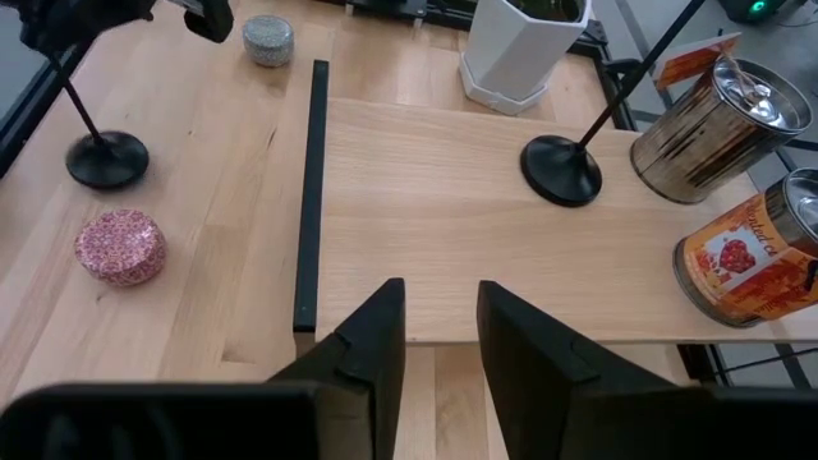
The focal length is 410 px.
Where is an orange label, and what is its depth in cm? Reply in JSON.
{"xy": [748, 270], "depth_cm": 25.6}
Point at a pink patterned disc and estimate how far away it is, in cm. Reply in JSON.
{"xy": [120, 242], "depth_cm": 34.0}
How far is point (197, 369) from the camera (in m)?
0.339
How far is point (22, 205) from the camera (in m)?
0.378
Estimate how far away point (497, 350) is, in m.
0.087
